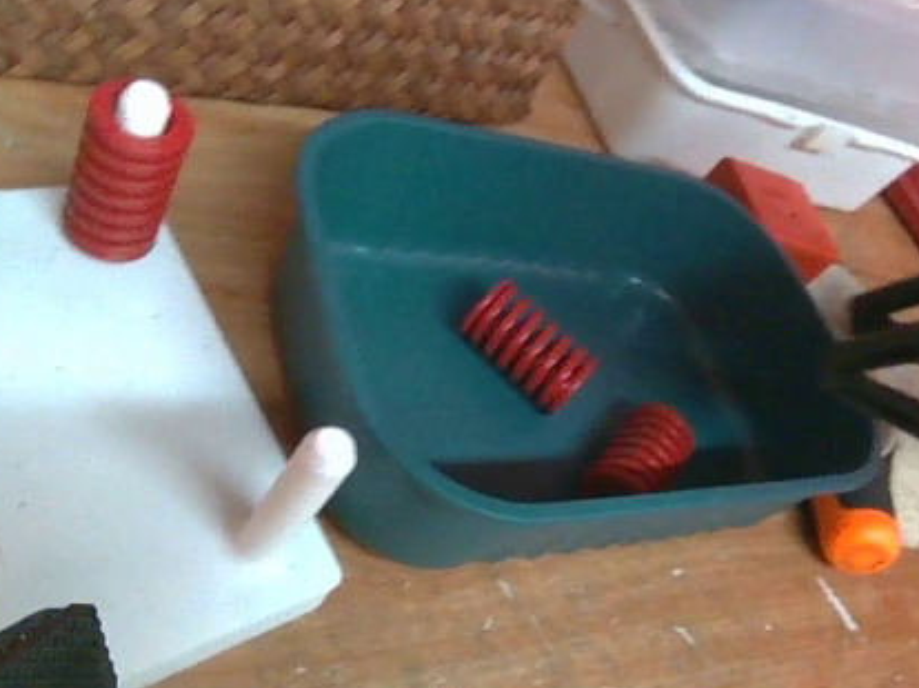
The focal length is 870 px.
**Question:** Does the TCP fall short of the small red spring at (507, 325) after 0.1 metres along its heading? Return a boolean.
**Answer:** true

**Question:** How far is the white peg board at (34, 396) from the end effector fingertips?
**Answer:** roughly 0.199 metres

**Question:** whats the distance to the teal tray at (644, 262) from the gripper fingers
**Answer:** roughly 0.353 metres

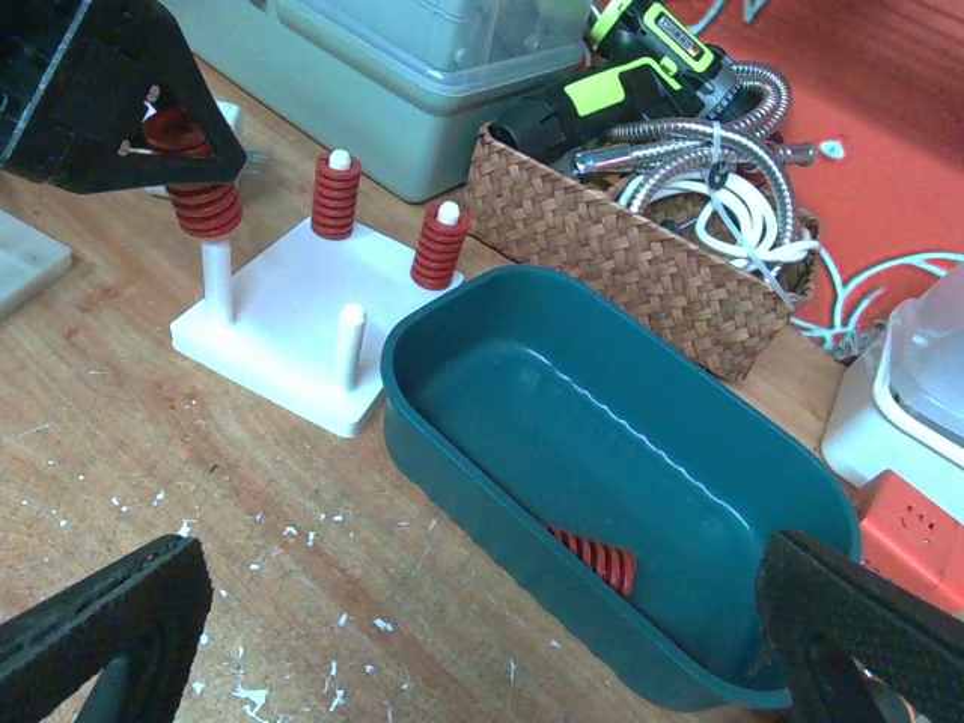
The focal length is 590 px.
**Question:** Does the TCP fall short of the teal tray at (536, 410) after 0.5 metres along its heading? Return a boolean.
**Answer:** false

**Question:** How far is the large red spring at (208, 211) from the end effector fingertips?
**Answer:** roughly 0.230 metres

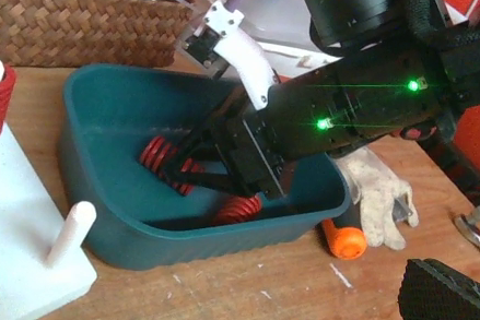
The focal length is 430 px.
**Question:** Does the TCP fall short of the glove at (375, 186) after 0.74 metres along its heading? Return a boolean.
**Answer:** false

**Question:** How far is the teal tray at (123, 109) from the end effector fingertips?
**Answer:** roughly 0.295 metres

